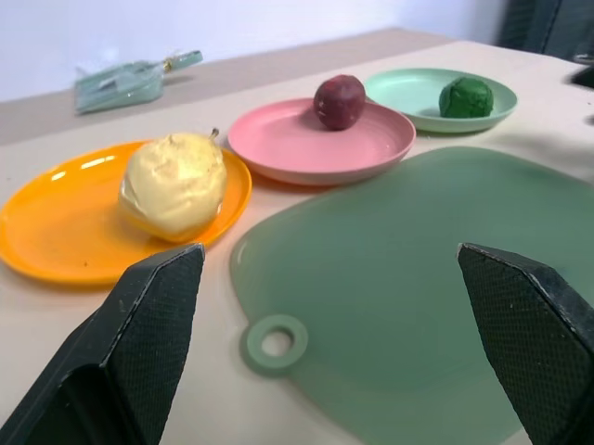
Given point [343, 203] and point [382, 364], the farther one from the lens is point [343, 203].
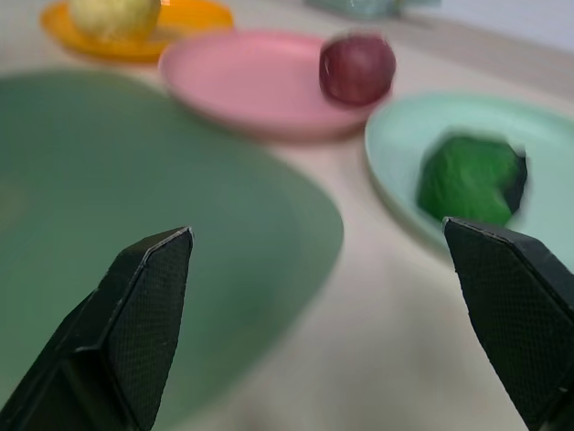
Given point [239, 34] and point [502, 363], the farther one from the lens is point [239, 34].
